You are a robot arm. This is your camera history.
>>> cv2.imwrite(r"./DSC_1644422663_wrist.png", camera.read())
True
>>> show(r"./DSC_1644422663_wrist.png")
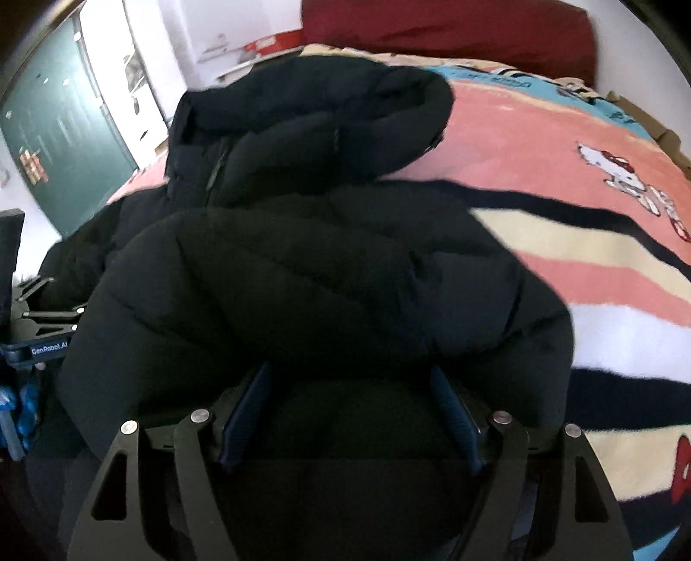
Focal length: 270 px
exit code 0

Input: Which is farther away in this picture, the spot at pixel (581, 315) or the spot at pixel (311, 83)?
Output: The spot at pixel (311, 83) is farther.
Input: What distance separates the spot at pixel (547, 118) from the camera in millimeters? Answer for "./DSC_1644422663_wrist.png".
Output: Somewhere near 342 mm.
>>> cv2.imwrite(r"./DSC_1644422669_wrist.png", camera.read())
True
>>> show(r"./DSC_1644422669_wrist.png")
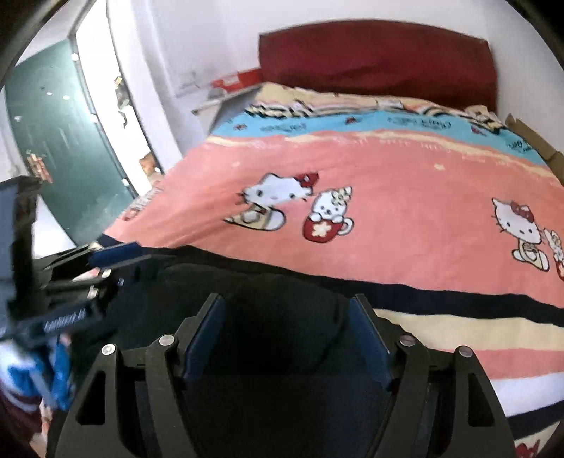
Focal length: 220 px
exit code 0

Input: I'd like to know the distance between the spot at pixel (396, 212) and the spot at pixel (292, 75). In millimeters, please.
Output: It's about 1166 mm.
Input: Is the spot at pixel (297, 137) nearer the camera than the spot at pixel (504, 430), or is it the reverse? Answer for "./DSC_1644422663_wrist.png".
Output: That would be the spot at pixel (504, 430).
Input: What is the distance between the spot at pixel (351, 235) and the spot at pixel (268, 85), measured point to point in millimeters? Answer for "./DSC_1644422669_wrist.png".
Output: Roughly 1241 mm.
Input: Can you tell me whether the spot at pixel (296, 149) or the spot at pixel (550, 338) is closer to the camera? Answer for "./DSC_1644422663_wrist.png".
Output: Should be the spot at pixel (550, 338).
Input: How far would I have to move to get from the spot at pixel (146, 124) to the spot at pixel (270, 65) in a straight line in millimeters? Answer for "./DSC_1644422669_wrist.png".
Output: Roughly 840 mm.
